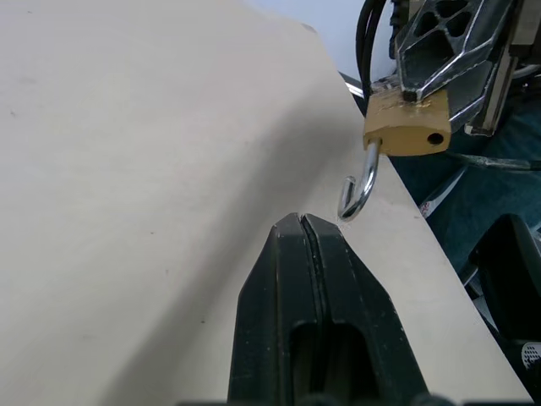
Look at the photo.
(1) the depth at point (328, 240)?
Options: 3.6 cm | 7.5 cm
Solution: 7.5 cm
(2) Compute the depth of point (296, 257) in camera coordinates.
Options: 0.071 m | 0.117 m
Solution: 0.071 m
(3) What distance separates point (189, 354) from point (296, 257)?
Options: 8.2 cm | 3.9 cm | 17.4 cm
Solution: 8.2 cm
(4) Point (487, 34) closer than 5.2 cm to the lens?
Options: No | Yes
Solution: No
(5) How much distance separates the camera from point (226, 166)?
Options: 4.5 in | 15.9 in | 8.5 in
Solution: 8.5 in
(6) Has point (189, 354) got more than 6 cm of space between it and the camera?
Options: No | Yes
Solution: Yes
